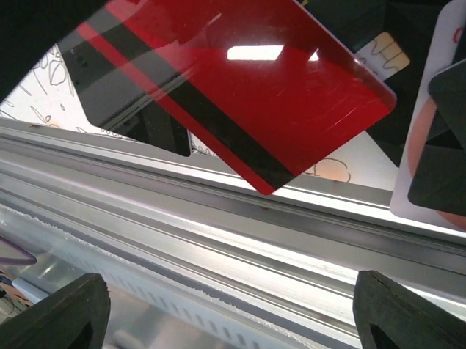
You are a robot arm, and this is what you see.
What planar move lines the claw up with the red credit card at column 277, row 96, no forward motion (cm)? Tell me briefly.
=> 1.0 centimeters right and 5.5 centimeters up, roughly.
Compute the distance along the gripper's forward axis from the finger tips to the red credit card at column 277, row 96. (in cm) Tell me briefly.
=> 1.0 centimeters from the fingertips.
